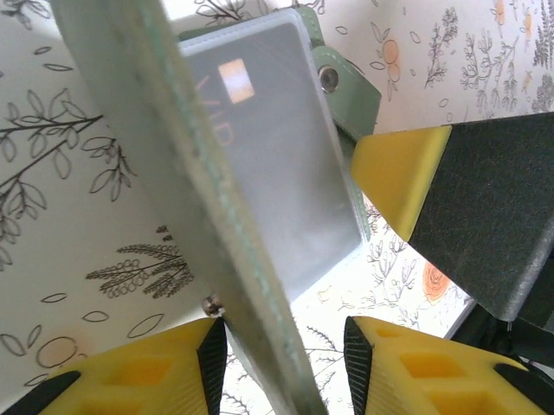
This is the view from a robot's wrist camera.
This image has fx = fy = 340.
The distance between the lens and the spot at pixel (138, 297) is 0.101 metres.
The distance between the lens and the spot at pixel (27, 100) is 0.080 metres.
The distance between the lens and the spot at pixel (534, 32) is 0.282 metres.
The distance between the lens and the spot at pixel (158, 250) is 0.103 metres.
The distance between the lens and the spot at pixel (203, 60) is 0.091 metres.
